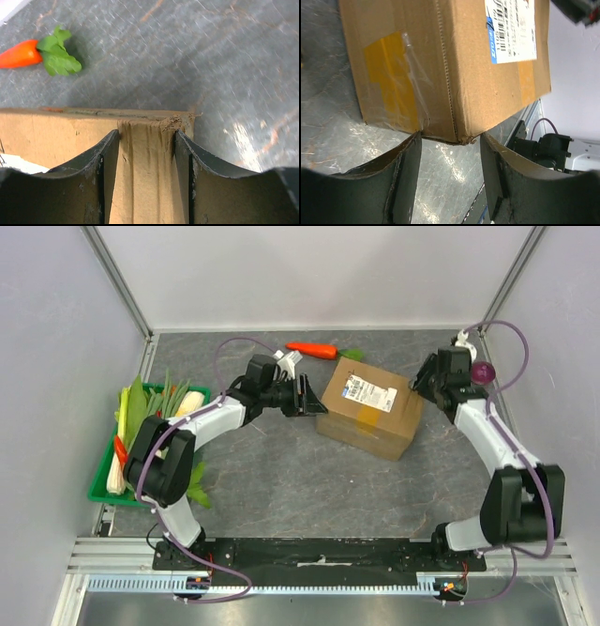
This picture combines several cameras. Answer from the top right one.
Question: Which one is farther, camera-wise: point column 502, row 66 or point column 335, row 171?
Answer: point column 335, row 171

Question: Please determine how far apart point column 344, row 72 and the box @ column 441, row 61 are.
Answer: 5.4 inches

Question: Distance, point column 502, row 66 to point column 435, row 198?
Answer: 10.1 inches

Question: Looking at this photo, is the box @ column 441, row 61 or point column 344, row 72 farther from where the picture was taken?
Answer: point column 344, row 72

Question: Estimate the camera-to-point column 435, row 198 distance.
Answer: 12.5 inches

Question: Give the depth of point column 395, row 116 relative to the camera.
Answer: 6.7 inches

